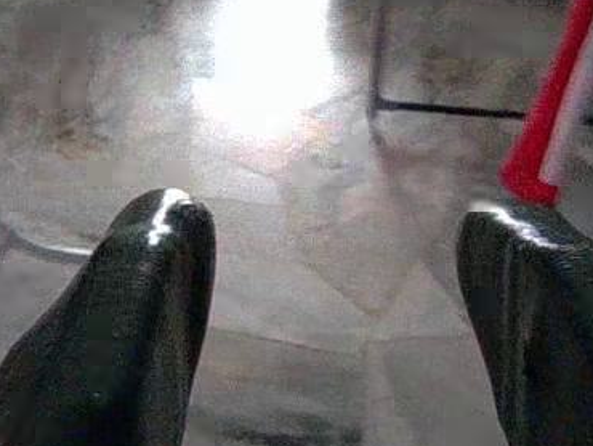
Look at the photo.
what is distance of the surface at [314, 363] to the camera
approx. 92.6 centimetres
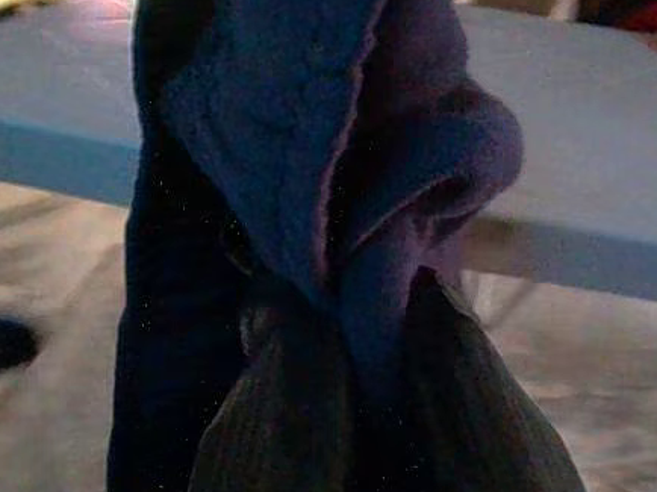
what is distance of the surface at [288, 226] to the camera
approx. 6.8 centimetres
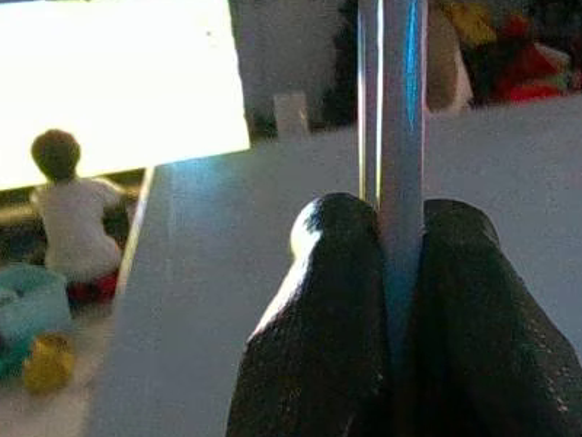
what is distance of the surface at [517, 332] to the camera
approx. 6.2 centimetres
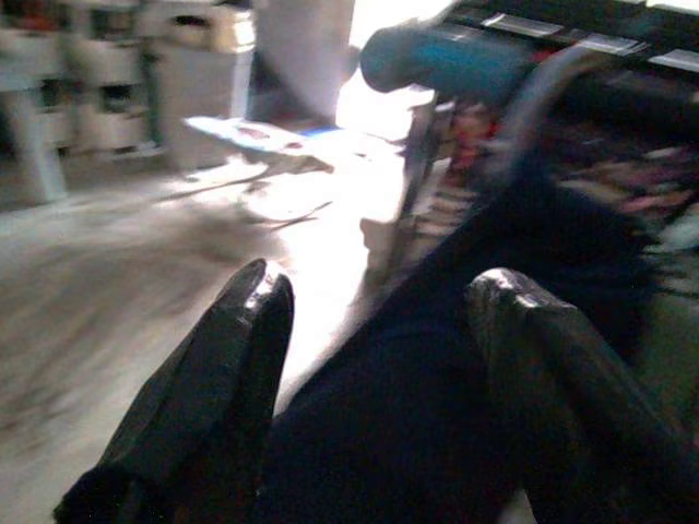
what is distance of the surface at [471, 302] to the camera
approx. 11.0 centimetres
